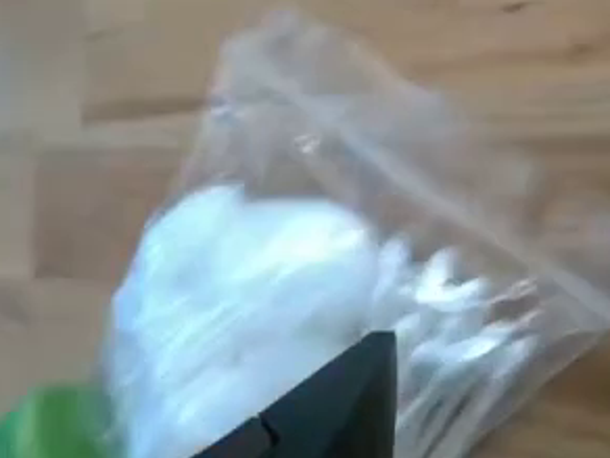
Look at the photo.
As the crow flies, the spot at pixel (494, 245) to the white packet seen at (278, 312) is 4.6 cm.
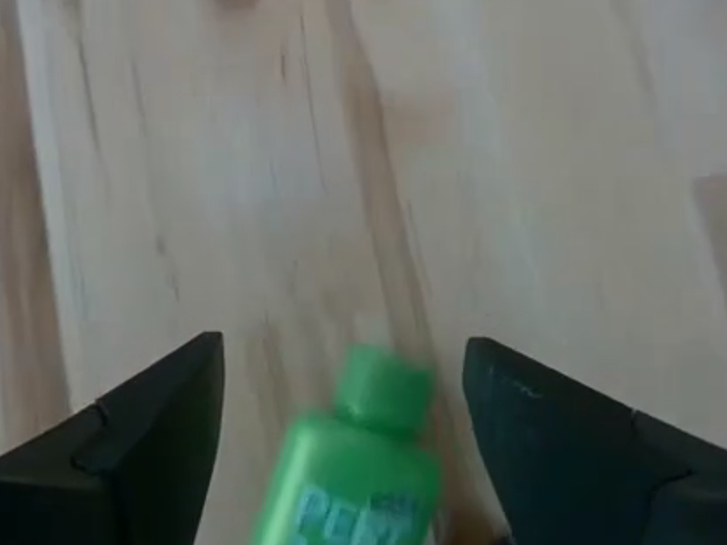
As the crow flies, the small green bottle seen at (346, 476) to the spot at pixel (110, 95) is 12.3 cm.
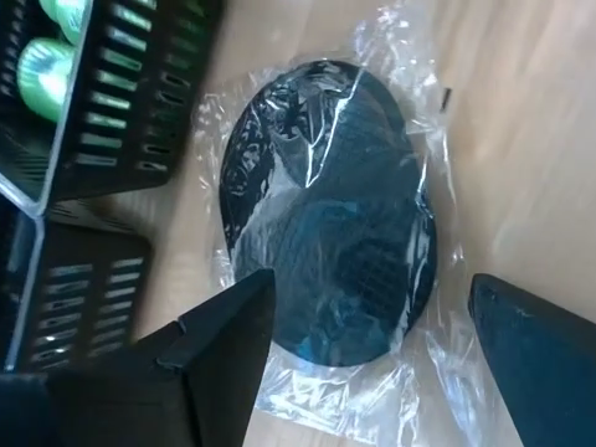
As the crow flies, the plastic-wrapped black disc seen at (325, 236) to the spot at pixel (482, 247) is 4.2 cm.
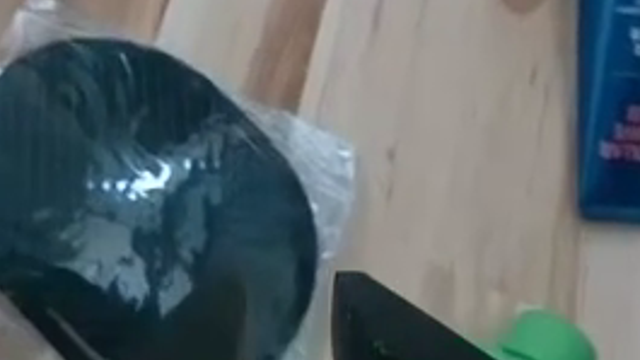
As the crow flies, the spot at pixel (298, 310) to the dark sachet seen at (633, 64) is 13.5 cm.
